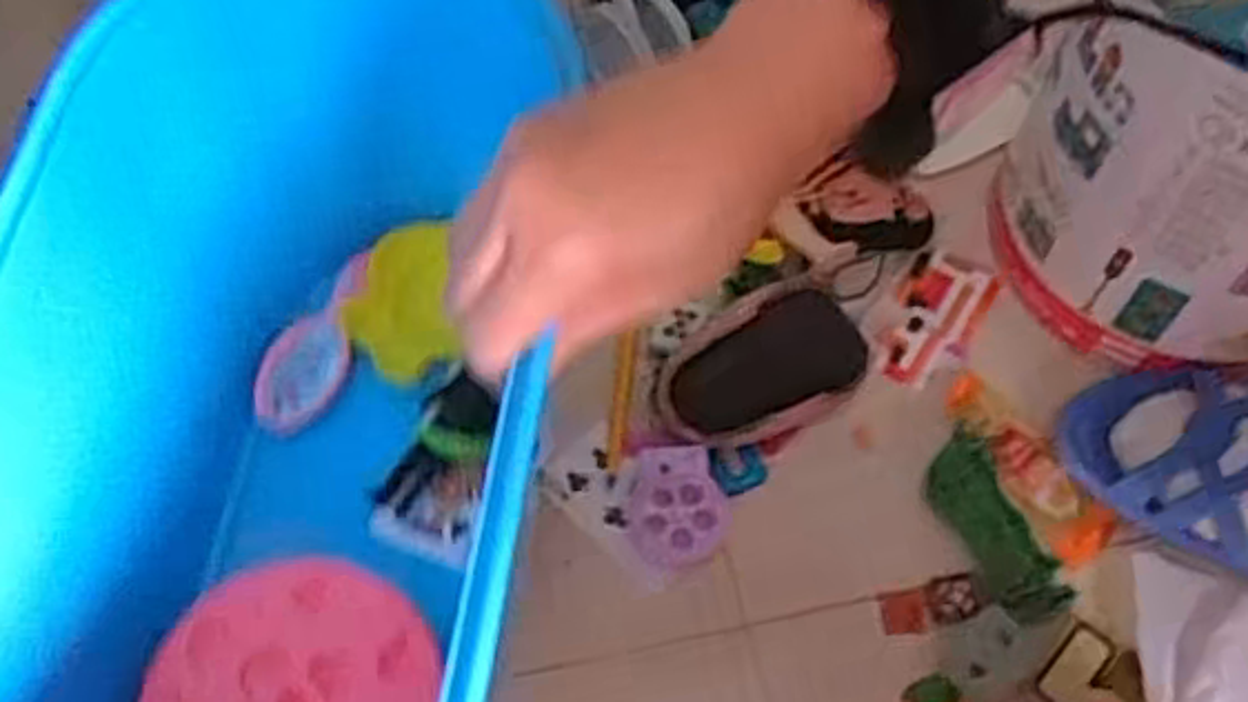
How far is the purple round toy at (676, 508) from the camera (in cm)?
67.6
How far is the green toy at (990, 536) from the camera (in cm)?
67.7
